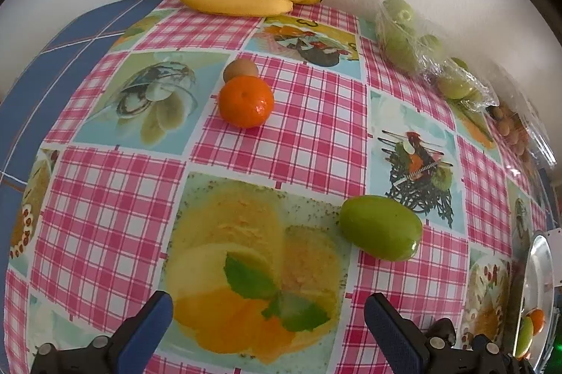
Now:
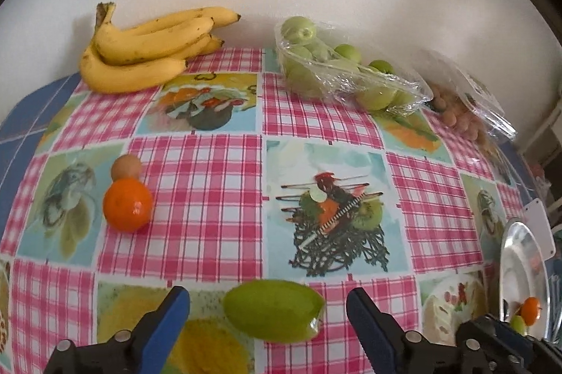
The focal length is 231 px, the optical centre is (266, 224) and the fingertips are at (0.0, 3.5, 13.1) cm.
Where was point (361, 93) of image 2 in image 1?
[445, 80]
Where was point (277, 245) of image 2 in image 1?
[377, 177]
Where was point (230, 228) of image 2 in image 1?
[340, 150]
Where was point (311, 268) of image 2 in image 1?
[401, 204]
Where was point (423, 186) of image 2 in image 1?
[480, 173]
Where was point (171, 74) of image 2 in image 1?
[278, 10]
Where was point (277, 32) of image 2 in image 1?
[381, 5]
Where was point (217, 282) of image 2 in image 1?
[325, 194]
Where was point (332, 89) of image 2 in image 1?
[423, 69]
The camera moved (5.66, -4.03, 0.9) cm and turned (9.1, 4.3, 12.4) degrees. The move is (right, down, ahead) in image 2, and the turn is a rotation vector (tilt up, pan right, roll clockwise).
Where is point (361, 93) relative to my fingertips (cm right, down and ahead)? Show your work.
Same point in image 1: (445, 80)
Lens distortion: too large to triangulate
Estimated depth: about 20.0 cm
Right of the camera: about 10.0 cm
Down from the camera: about -13.9 cm
Offset = (right, down, depth) - fingertips = (10.0, -13.9, 20.0) - (0.0, 3.5, 13.1) = (10.0, -17.4, 6.9) cm
Is that point where the fingertips would close? no
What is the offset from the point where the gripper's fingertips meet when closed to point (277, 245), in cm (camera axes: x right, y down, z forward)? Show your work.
Same point in image 1: (377, 177)
Lens distortion: too large to triangulate
Estimated depth: about 15.6 cm
Right of the camera = (x - centre x) * depth / focal length = (277 - 266) * 15.6 / 231 = 0.7 cm
Down from the camera = (y - centre y) * depth / focal length = (245 - 224) * 15.6 / 231 = 1.4 cm
Offset = (right, down, depth) - fingertips = (0.7, 1.4, 15.6) - (0.0, 3.5, 13.1) = (0.7, -2.1, 2.5) cm
Is that point where the fingertips would close? no
